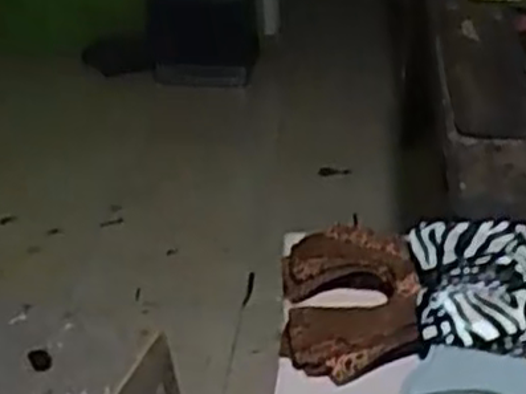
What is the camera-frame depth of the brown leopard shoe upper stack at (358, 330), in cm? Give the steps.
Opposite edges: (342, 224), (342, 385)
Real span across the line of sight ≈ 15.5 cm
Span in pixels = 385 - 224 = 161 px
Focal length ≈ 880 px
Depth = focal length * real span / span in pixels = 880 * 15.5 / 161 = 84.7 cm
